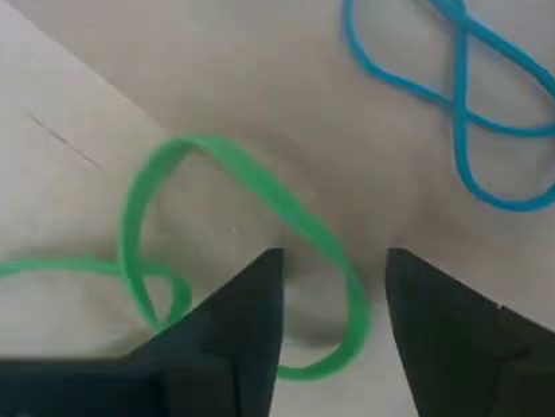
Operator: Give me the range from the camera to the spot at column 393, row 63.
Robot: Around 8.3 cm.
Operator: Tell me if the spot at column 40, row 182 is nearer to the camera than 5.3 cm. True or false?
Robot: False
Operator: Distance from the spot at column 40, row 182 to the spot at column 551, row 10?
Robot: Just about 10.8 cm.
